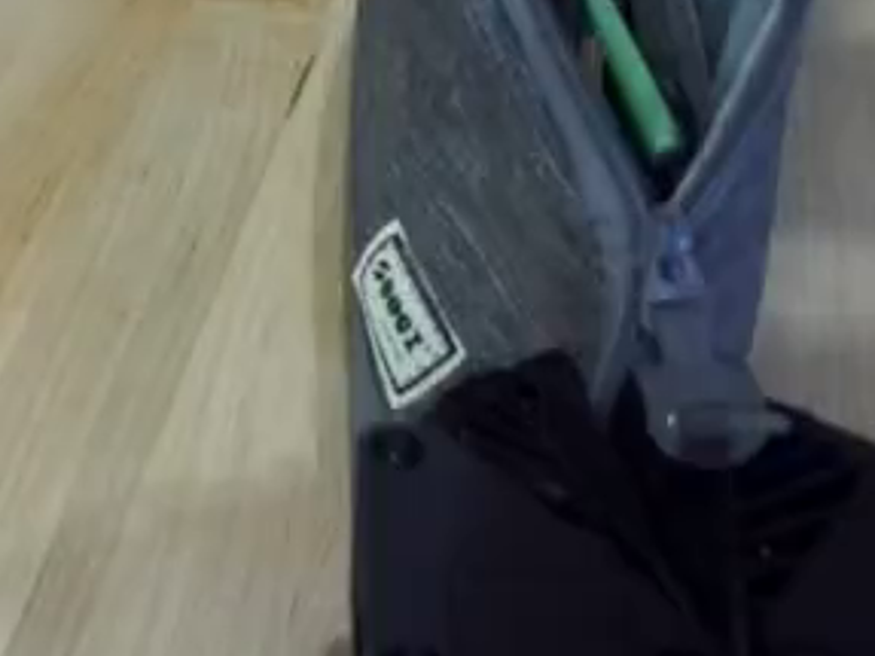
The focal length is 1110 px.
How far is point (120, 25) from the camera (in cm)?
36.0
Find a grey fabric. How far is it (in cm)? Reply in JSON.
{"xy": [592, 270], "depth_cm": 18.9}
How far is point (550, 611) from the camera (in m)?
0.13
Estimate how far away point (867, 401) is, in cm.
27.4
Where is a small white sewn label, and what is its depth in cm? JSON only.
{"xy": [416, 346], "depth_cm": 21.2}
